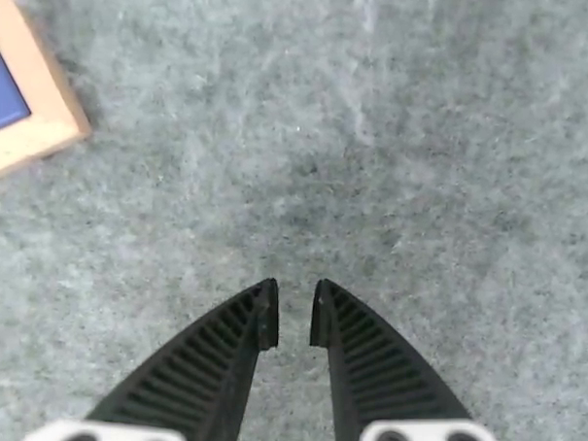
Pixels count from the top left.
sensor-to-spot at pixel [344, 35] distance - 0.13 m
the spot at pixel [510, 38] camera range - 0.13 m
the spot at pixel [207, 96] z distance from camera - 0.13 m
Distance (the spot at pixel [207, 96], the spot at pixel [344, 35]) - 0.04 m
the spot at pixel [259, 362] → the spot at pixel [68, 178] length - 0.08 m
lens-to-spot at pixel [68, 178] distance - 0.13 m
